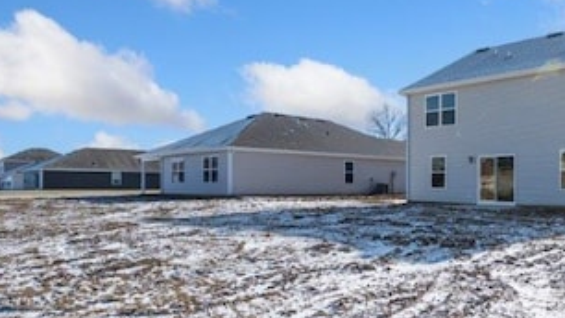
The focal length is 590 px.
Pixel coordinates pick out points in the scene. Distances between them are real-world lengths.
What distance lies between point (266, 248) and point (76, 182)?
4880 cm

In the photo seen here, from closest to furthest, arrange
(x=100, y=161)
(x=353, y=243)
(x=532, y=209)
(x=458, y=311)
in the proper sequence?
1. (x=458, y=311)
2. (x=353, y=243)
3. (x=532, y=209)
4. (x=100, y=161)

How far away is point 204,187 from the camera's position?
101ft

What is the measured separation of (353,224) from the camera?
13.4 m

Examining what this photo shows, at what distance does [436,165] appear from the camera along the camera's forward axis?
20.3 m

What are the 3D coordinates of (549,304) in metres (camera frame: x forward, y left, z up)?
(5.92, -2.86, -1.56)

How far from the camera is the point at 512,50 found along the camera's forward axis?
66.3ft

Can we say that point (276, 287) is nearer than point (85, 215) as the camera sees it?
Yes

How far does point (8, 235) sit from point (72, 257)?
429 centimetres

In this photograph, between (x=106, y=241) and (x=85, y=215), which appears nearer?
(x=106, y=241)

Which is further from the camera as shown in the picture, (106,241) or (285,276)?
(106,241)

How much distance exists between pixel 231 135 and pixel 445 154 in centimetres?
1281

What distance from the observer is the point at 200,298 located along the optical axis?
6.78m

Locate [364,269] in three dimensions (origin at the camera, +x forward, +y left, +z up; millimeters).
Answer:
(8013, -1148, -1513)

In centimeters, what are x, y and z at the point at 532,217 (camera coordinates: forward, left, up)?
(1387, -624, -146)

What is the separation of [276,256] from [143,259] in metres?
2.01

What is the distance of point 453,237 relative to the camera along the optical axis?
1062 centimetres

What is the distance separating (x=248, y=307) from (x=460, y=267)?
3.26m

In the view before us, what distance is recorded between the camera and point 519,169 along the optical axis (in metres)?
17.5

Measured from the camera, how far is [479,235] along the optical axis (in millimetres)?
10738

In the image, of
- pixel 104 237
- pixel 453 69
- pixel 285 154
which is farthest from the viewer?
pixel 285 154

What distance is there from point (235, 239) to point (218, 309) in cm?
509

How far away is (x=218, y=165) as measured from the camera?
29750mm
